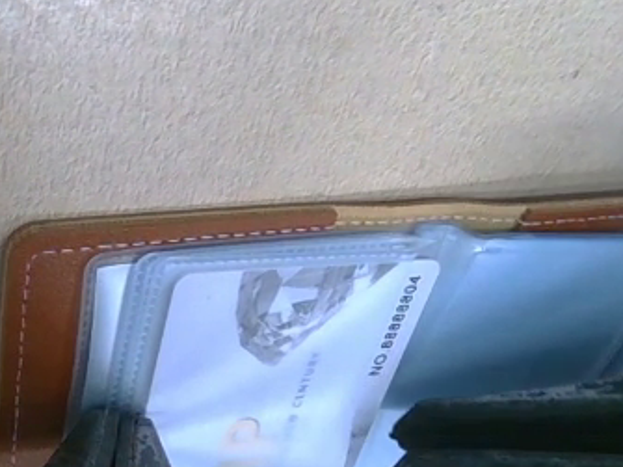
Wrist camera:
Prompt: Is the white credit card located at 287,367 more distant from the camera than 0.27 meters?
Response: nope

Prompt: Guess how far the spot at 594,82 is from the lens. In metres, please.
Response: 0.163

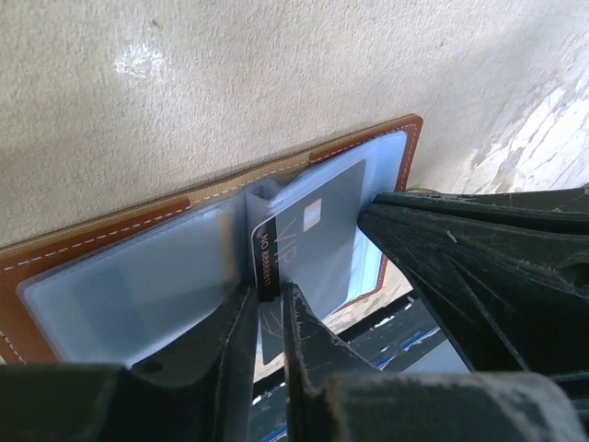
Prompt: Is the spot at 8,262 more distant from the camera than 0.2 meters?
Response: nope

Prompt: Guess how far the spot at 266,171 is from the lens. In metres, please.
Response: 0.127

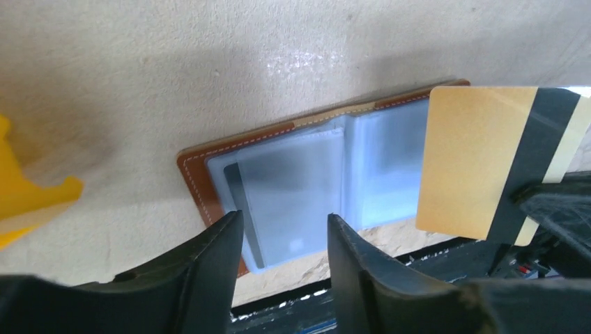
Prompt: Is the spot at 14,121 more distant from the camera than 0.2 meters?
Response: nope

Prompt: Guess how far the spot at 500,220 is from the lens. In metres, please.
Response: 0.137

